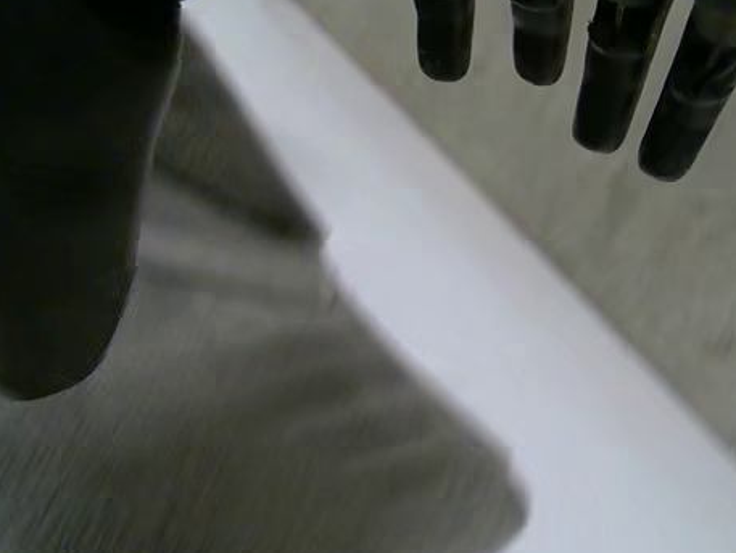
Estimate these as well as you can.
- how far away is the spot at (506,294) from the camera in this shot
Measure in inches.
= 22.2
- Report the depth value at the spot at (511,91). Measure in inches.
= 28.8
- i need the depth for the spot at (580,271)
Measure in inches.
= 26.8
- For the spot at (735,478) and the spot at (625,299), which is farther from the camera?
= spot at (625,299)
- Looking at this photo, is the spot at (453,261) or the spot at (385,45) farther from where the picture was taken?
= spot at (385,45)
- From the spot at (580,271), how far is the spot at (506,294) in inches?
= 6.3
